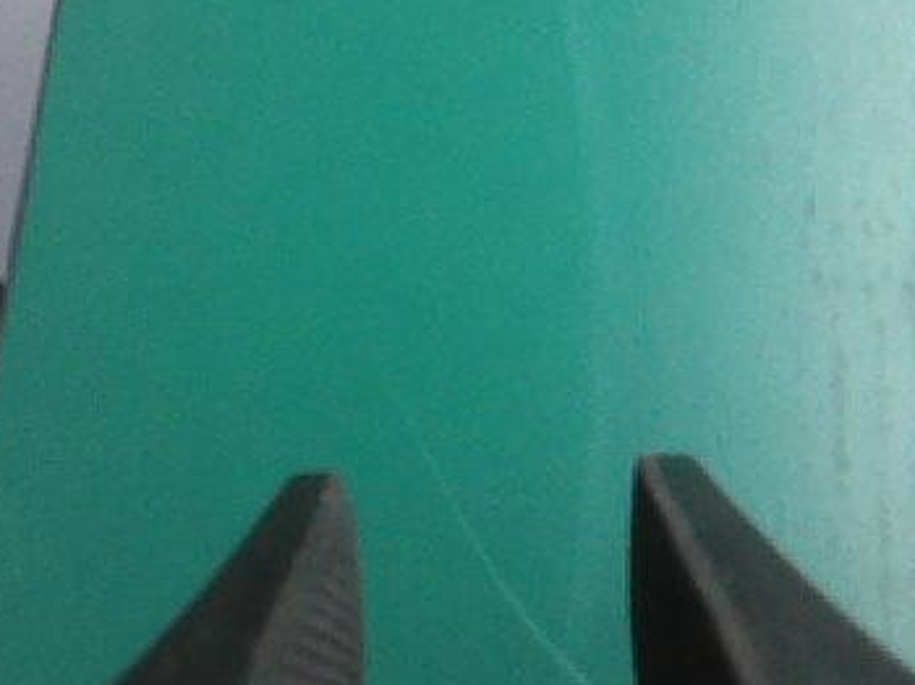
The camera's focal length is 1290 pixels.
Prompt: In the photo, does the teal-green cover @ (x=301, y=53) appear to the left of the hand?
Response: Yes

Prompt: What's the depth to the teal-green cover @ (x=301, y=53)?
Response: About 447 mm.

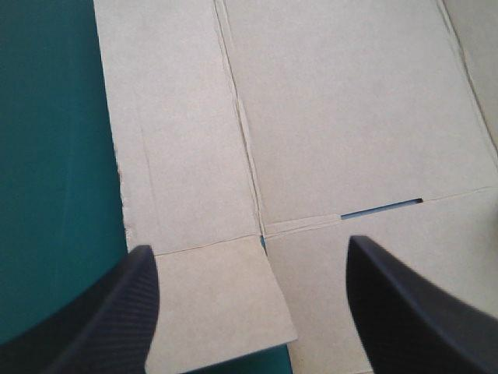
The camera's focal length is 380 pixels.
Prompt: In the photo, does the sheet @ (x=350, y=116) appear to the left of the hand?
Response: No

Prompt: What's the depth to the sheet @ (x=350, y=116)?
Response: About 311 mm.

